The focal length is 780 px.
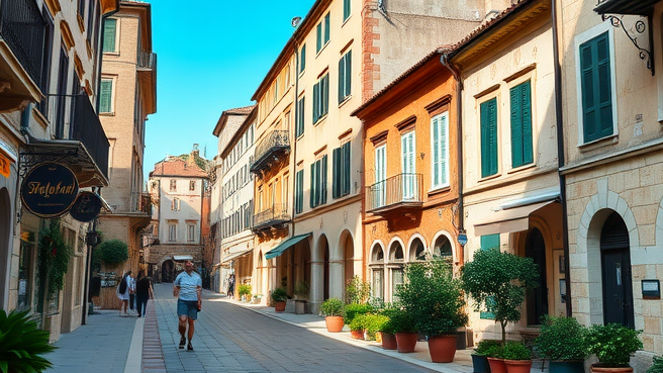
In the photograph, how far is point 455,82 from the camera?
18462 mm

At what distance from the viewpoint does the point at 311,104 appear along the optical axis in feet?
107

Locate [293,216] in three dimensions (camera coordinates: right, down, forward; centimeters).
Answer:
(-167, 134, 3476)

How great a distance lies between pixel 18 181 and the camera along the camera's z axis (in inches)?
489

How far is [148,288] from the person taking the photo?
2849cm

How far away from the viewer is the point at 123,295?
30338 mm

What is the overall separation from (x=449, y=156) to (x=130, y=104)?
2004 cm

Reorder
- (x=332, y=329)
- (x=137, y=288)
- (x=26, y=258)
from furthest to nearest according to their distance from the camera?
(x=137, y=288), (x=332, y=329), (x=26, y=258)

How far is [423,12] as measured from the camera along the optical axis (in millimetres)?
25312

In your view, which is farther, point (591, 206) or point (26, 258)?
point (26, 258)

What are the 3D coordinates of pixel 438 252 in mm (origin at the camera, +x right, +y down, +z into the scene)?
(2683, 1645, 19485)

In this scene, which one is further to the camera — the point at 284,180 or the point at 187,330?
the point at 284,180

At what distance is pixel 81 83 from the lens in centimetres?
1912

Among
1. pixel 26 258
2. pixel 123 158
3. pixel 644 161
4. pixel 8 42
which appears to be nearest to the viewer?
pixel 8 42

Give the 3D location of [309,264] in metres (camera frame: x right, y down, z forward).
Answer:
(-0.90, 3.27, 33.04)

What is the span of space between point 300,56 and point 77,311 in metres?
16.3

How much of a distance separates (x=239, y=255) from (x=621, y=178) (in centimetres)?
3727

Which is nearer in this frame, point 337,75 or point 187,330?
point 187,330

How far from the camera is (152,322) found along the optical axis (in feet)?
85.2

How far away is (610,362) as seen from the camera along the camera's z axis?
10057 mm

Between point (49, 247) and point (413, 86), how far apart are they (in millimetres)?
10017

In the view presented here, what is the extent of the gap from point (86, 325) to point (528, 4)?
55.0ft

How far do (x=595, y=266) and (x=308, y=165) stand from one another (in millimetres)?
21380
